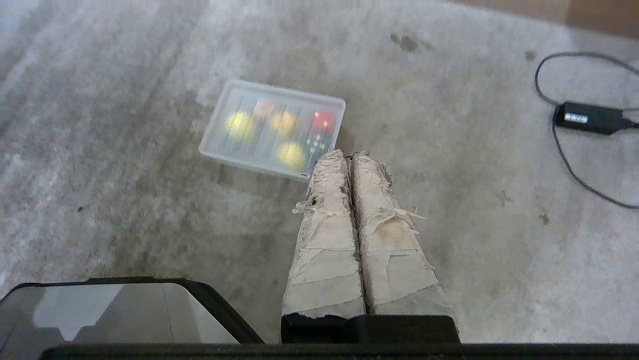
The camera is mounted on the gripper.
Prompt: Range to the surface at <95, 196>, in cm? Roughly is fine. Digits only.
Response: 72

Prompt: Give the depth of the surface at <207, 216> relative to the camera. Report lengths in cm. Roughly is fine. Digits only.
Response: 68

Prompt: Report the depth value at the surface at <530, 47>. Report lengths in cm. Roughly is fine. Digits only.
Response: 74

